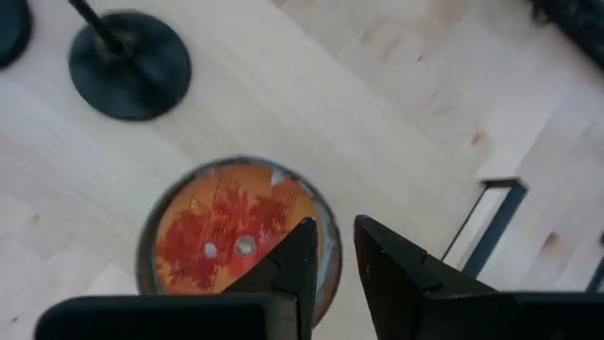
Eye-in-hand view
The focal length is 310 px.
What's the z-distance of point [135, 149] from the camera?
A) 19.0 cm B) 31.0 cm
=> A) 19.0 cm
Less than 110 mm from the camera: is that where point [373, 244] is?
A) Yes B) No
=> A) Yes
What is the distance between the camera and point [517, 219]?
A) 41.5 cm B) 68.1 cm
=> A) 41.5 cm
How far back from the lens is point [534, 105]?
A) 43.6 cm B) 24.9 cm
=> A) 43.6 cm
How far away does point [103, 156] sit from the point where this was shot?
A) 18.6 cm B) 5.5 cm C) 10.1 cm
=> A) 18.6 cm
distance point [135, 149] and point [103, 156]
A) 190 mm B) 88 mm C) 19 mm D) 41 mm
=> C) 19 mm
